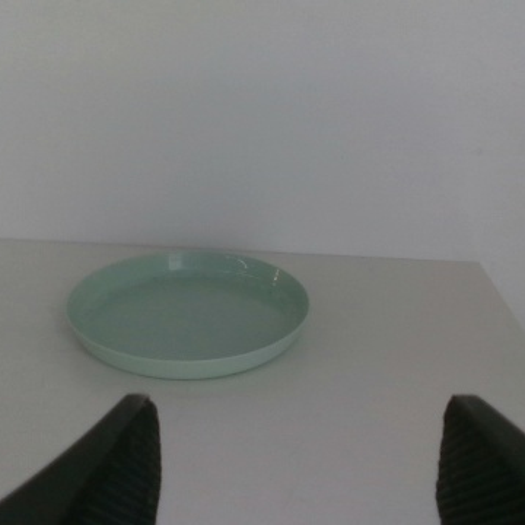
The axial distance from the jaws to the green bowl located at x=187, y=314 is 38.3 cm.
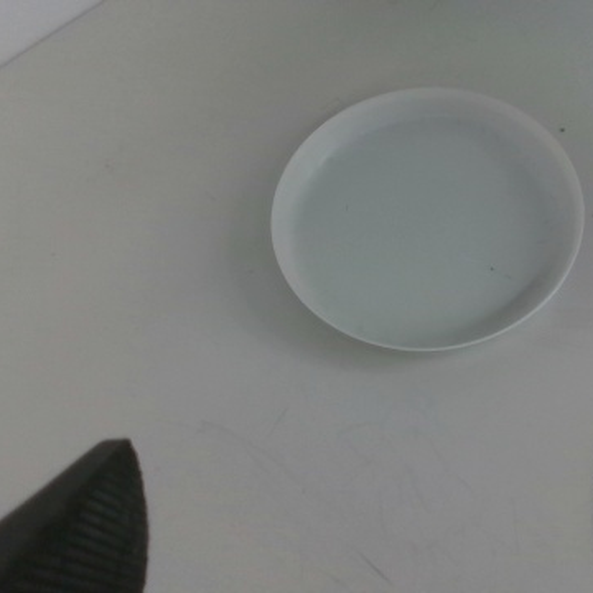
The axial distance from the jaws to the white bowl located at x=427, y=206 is 36.8 cm.
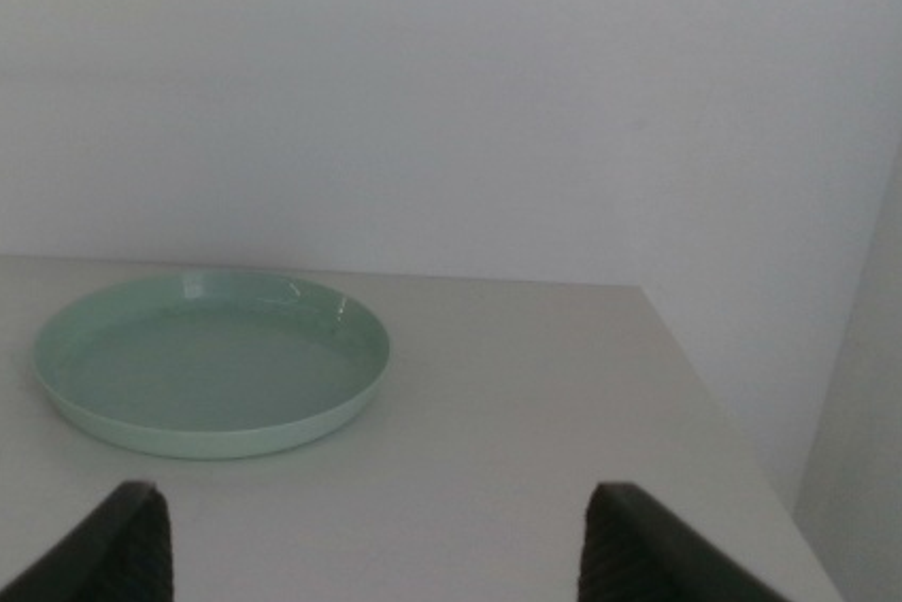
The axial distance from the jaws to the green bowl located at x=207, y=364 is 38.1 cm.
